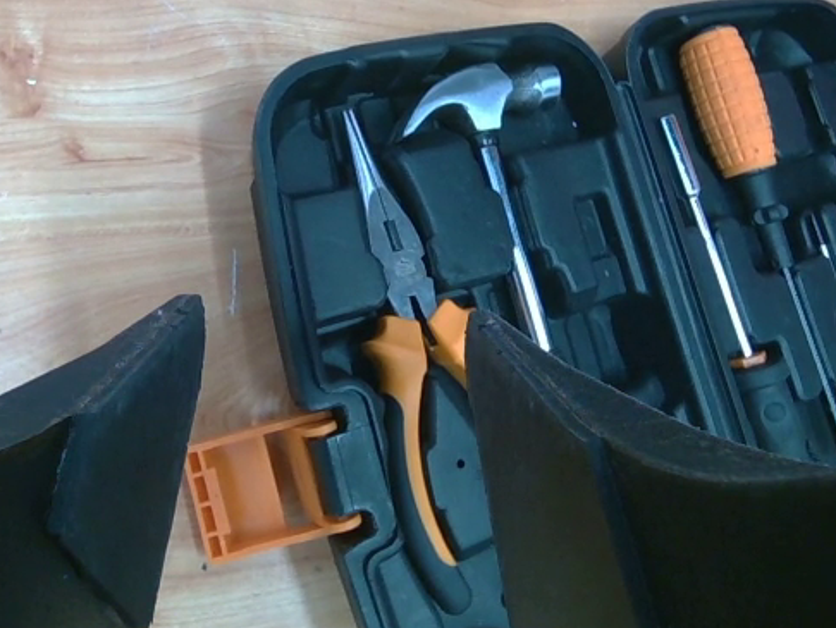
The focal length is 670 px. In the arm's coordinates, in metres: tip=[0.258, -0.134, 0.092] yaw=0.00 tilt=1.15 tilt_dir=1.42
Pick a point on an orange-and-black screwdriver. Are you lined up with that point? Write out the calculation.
Orange-and-black screwdriver: at (716, 66)
Spot straight below the gripper: (271, 343)
Error right in the image ≈ 0.182 m
Error up in the image ≈ 0.123 m
Image right, in the arm's axes = (cos(yaw), sin(yaw)) = (cos(0.00), sin(0.00)) = (1.000, 0.000)
Image up, in the arm's axes = (-sin(yaw), cos(yaw)) = (0.000, 1.000)
Move = error right * image right + error up * image up = 0.182 * (1.000, 0.000) + 0.123 * (0.000, 1.000) = (0.182, 0.123) m
New position = tip + move = (0.258, -0.134) + (0.182, 0.123) = (0.440, -0.011) m
Distance to move = sqrt(0.182^2 + 0.123^2) = 0.220 m
Lined up (within 0.02 m)? 0.220 >= 0.02, so no
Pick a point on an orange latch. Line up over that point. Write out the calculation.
Orange latch: at (250, 479)
Spot straight below the gripper: (271, 343)
Error right in the image ≈ -0.001 m
Error up in the image ≈ -0.041 m
Image right, in the arm's axes = (cos(yaw), sin(yaw)) = (cos(0.00), sin(0.00)) = (1.000, 0.000)
Image up, in the arm's axes = (-sin(yaw), cos(yaw)) = (0.000, 1.000)
Move = error right * image right + error up * image up = -0.001 * (1.000, 0.000) + (-0.041) * (0.000, 1.000) = (-0.001, -0.041) m
New position = tip + move = (0.258, -0.134) + (-0.001, -0.041) = (0.257, -0.175) m
Distance to move = sqrt((-0.001)^2 + (-0.041)^2) = 0.041 m
Lined up to begin with (within 0.02 m)? 0.041 >= 0.02, so no
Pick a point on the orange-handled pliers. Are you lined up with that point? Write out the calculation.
Orange-handled pliers: at (422, 329)
Spot straight below the gripper: (271, 343)
Error right in the image ≈ 0.050 m
Error up in the image ≈ 0.007 m
Image right, in the arm's axes = (cos(yaw), sin(yaw)) = (cos(0.00), sin(0.00)) = (1.000, 0.000)
Image up, in the arm's axes = (-sin(yaw), cos(yaw)) = (0.000, 1.000)
Move = error right * image right + error up * image up = 0.050 * (1.000, 0.000) + 0.007 * (0.000, 1.000) = (0.050, 0.007) m
New position = tip + move = (0.258, -0.134) + (0.050, 0.007) = (0.308, -0.127) m
Distance to move = sqrt(0.050^2 + 0.007^2) = 0.050 m
Lined up (within 0.02 m)? 0.050 >= 0.02, so no
